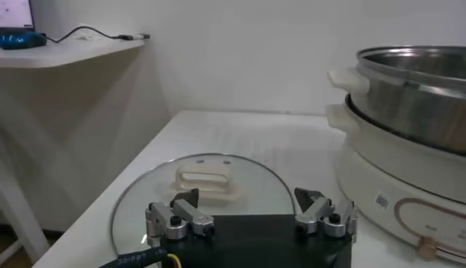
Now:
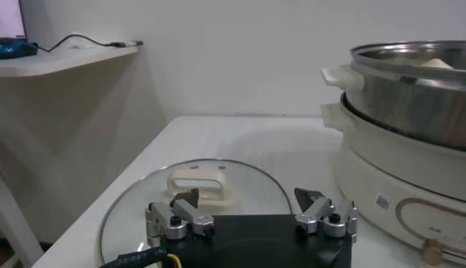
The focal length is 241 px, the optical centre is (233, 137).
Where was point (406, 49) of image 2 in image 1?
[410, 53]
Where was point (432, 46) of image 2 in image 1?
[435, 51]
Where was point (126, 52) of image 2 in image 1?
[133, 45]
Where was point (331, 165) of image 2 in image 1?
[333, 164]
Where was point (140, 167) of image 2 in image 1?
[147, 159]
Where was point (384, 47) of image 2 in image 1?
[390, 50]
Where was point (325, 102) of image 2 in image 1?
[330, 102]
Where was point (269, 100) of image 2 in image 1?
[273, 98]
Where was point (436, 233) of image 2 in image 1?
[432, 231]
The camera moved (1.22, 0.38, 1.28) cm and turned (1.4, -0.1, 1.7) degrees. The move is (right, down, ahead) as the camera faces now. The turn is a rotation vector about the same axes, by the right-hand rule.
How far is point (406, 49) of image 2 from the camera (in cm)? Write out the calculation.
Same point in image 1: (410, 53)
Lens distortion: small
With the camera's turn undone = (410, 53) rotated by (-1.4, 0.1, -1.7) degrees = (407, 54)
Disparity in y = 54 − 49 = 5 px, too small to triangulate
Estimated depth ≈ 41.2 cm
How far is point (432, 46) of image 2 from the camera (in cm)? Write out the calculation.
Same point in image 1: (435, 51)
Lens distortion: small
With the camera's turn undone = (435, 51) rotated by (-1.4, 0.1, -1.7) degrees = (431, 52)
Disparity in y = 52 − 46 = 6 px, too small to triangulate
Estimated depth ≈ 40.7 cm
